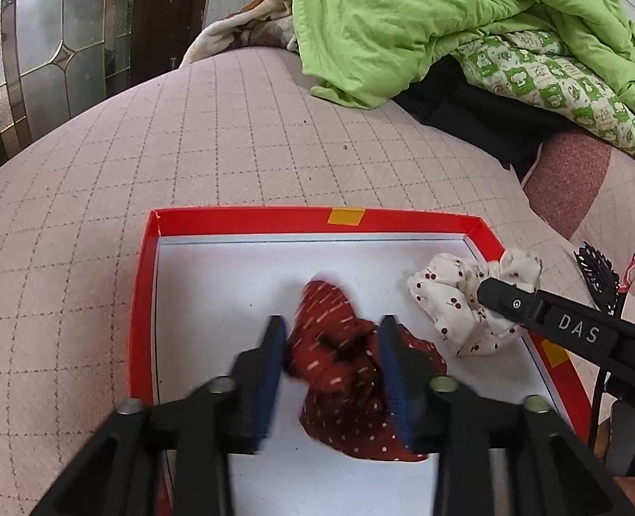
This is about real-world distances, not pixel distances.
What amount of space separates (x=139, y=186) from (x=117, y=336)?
12.2 centimetres

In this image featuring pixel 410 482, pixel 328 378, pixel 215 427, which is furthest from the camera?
pixel 410 482

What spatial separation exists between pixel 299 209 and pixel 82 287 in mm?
146

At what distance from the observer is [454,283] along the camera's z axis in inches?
7.47

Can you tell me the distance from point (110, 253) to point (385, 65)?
357mm

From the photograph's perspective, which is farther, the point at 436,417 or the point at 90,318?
the point at 90,318

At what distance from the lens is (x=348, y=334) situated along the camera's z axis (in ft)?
0.402

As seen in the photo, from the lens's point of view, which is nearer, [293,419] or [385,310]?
[293,419]

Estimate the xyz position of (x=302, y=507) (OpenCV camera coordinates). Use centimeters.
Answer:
(-0.9, 11.4, 11.1)

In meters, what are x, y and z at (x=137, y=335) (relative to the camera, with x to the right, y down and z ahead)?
(-0.082, 0.036, 0.123)

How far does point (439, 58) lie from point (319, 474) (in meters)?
0.512

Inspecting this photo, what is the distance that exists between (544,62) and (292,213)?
1.517ft

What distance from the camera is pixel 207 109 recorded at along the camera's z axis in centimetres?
29.5

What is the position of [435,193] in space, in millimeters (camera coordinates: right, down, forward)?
(123, -66, 307)

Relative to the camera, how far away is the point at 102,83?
1.703ft

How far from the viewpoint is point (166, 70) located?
2.147ft

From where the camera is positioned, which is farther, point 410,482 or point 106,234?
point 106,234

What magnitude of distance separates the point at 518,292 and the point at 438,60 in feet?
1.330

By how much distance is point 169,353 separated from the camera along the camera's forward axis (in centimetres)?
14.2

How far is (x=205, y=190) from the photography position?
0.747ft

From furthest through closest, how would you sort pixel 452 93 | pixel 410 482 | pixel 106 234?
pixel 452 93 > pixel 106 234 > pixel 410 482

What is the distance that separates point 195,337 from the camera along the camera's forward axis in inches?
5.96

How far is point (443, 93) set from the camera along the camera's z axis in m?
0.394
